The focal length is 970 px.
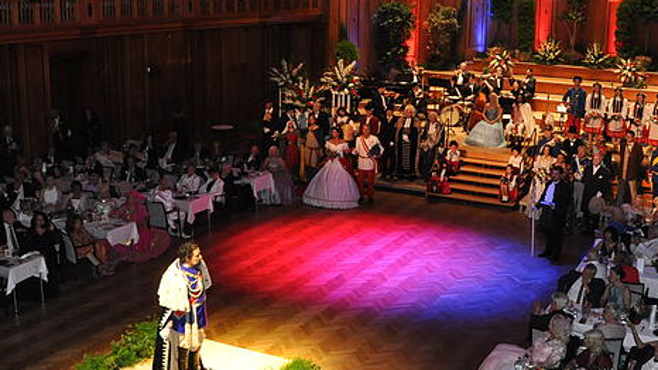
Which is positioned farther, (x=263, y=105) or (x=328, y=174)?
(x=263, y=105)

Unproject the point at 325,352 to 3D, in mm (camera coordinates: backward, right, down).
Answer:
(-10891, -39, 1892)

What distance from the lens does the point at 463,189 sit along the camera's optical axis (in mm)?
18011

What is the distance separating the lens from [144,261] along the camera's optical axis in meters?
14.0

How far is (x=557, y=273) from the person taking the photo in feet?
44.9

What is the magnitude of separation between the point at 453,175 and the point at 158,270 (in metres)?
6.75

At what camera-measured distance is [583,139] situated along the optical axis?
56.4ft

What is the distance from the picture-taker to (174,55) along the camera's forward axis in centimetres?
2180

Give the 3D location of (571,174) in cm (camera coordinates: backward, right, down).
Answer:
(-1414, 359, -16)

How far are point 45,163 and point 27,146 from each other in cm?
154

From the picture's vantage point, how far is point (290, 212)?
55.3ft

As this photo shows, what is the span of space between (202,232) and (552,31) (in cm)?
1382

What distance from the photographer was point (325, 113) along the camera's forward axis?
19454 millimetres

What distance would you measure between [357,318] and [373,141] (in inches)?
237

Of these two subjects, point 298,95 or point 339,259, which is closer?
point 339,259

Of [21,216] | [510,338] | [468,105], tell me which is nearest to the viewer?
[510,338]

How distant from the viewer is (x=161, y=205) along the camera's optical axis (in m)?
14.4

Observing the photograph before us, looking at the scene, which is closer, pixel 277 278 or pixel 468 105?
pixel 277 278

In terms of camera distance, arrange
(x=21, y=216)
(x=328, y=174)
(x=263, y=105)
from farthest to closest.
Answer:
1. (x=263, y=105)
2. (x=328, y=174)
3. (x=21, y=216)

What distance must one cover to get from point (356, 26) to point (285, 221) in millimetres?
11310

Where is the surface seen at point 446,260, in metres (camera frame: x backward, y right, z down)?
(-14.32, 1.76, 1.13)

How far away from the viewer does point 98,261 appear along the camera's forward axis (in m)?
13.3

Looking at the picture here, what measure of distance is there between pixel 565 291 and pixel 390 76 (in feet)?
51.5
